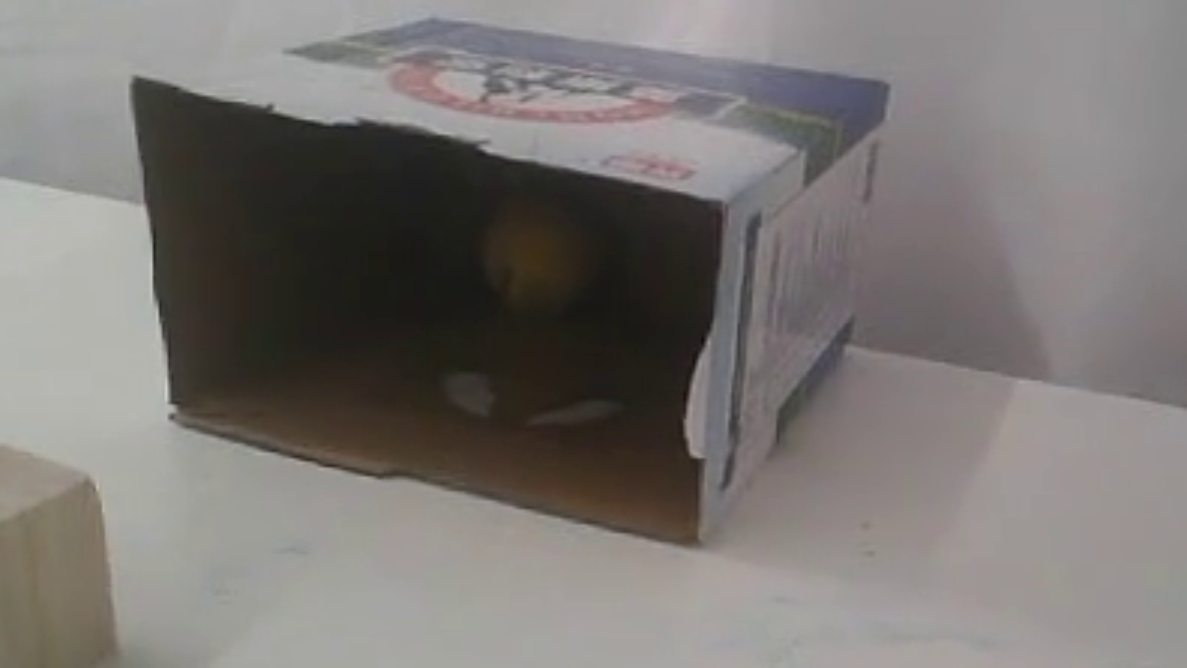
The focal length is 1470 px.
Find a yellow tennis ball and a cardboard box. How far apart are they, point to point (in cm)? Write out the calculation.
Yellow tennis ball: pixel (541, 253), depth ≈ 73.3 cm
Cardboard box: pixel (370, 199), depth ≈ 70.7 cm
Offset in the image plane ≈ 8.2 cm
Depth offset = 73.3 − 70.7 = 2.6 cm
Straight-line distance = √(offset in the image plane² + depth offset²) = √(8.2² + 2.6²) = 8.6 cm
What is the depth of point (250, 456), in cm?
60.1
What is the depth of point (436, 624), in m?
0.499
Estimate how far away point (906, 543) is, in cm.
57.2
